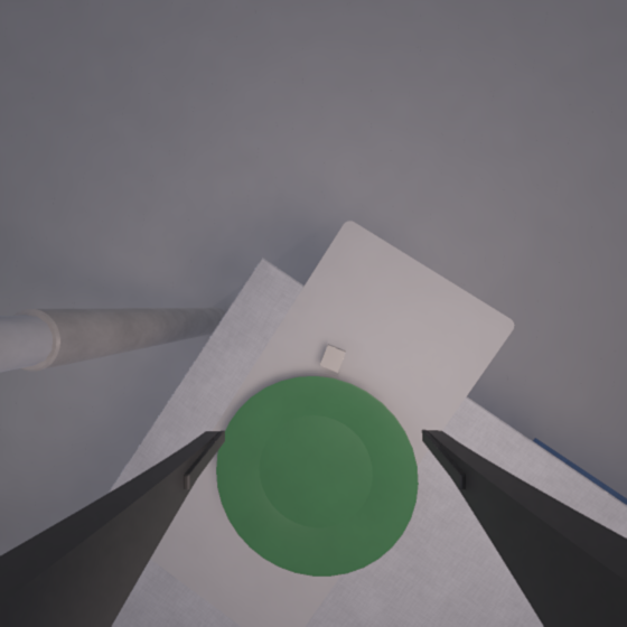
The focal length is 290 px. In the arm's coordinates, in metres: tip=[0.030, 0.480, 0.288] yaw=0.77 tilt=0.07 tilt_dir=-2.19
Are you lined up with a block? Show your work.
Block: pixel (333, 357)
Where the gripper would land: (334, 348)
Error right in the image ≈ -0.002 m
Error up in the image ≈ -0.012 m
Image right, in the arm's axes = (cos(yaw), sin(yaw)) = (cos(0.77), sin(0.77)) = (0.718, 0.696)
Image up, in the arm's axes = (-sin(yaw), cos(yaw)) = (-0.696, 0.718)
Move = error right × image right + error up × image up = -0.002 × (0.718, 0.696) + (-0.012) × (-0.696, 0.718) = (0.007, -0.010) m
Target = tip + move = (0.030, 0.480) + (0.007, -0.010) = (0.037, 0.470) m
Length of the move = √(0.007² + (-0.010)²) = 0.012 m
Lined up (within 0.02 m)? 0.012 < 0.02, so yes
